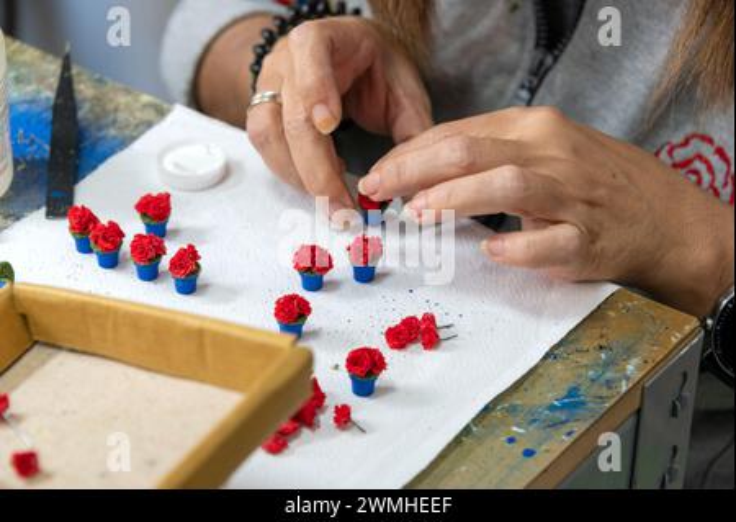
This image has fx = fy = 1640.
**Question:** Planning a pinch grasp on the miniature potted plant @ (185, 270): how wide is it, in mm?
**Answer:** about 17 mm

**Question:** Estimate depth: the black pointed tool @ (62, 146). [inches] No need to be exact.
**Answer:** about 39 in

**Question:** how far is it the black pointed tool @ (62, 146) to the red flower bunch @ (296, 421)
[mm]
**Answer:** about 277 mm

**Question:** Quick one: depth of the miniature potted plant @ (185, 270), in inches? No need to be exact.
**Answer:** about 35 in

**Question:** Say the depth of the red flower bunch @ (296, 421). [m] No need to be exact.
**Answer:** about 0.82 m

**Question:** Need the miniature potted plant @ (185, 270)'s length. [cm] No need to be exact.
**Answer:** about 3 cm

